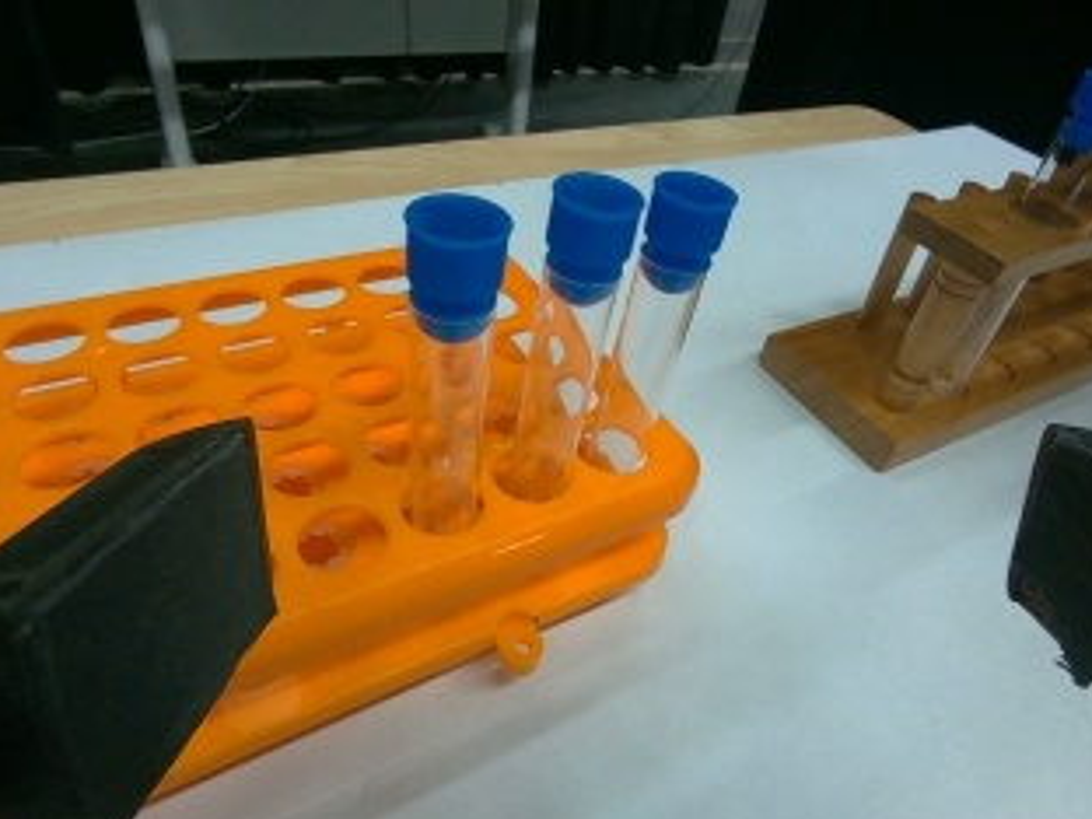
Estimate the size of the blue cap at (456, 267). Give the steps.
True size ~ 2.2 cm
Endpoints: (456, 197), (456, 341)
Apparent size = 341 - 197 = 144 px
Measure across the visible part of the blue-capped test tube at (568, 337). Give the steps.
True size ~ 1.4 cm
Endpoints: (532, 330), (601, 344)
Apparent size = sqrt((601 - 532)**2 + (344 - 330)**2) = 70 px
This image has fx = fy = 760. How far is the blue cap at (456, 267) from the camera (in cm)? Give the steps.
Distance from the camera = focal length * true size / apparent size = 760 * 2.2 / 144 = 11.6 cm
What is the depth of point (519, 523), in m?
0.166
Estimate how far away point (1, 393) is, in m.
0.174
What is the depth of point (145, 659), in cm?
6.5
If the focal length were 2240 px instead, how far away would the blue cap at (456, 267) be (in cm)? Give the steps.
Distance from the camera = focal length * true size / apparent size = 2240 * 2.2 / 144 = 34.2 cm
